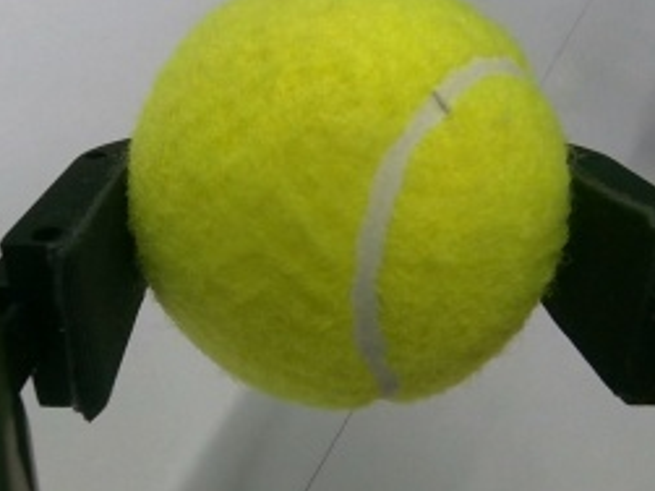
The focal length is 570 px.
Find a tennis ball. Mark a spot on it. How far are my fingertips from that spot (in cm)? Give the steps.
Where the fingertips would meet: at (325, 202), depth ≈ 10.8 cm
Tennis ball: at (348, 189), depth ≈ 7.0 cm
Forward = object depth - fingertip depth = 7.0 - 10.8 = -3.8 cm
Right of the fingertips ≈ 0.1 cm
Down from the fingertips ≈ 0.0 cm
Distance = sqrt(forward^2 + right^2 + down^2) = sqrt((-3.8)^2 + 0.1^2 + 0.0^2) = 3.8 cm
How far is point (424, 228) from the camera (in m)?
0.07
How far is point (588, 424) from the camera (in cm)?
18.0
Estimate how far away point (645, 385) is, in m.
0.08
